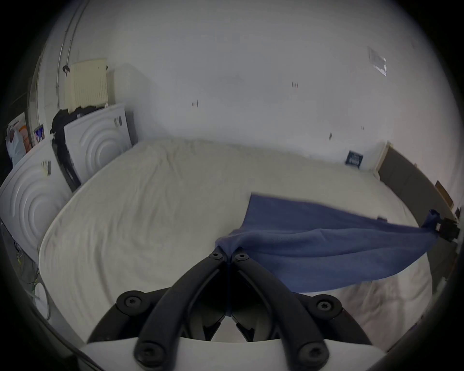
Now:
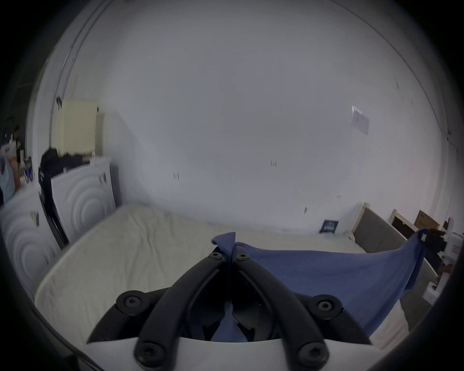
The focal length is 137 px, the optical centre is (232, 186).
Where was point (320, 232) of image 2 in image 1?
[346, 163]
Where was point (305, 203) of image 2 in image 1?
[329, 127]
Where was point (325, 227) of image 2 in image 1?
[350, 159]
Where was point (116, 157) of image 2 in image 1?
[131, 102]
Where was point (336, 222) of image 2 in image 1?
[361, 157]
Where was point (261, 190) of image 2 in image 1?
[284, 110]
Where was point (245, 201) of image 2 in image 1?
[269, 121]
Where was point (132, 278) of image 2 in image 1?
[148, 193]
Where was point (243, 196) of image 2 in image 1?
[267, 116]
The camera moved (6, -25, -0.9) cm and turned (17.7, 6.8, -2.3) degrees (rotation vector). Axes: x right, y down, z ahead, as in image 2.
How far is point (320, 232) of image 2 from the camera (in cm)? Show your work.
In image 1: (346, 163)
Lens distortion: too large to triangulate
Estimated depth ≈ 98.3 cm
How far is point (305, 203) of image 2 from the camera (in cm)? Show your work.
In image 1: (329, 127)
Lens distortion: too large to triangulate
Estimated depth ≈ 92.4 cm
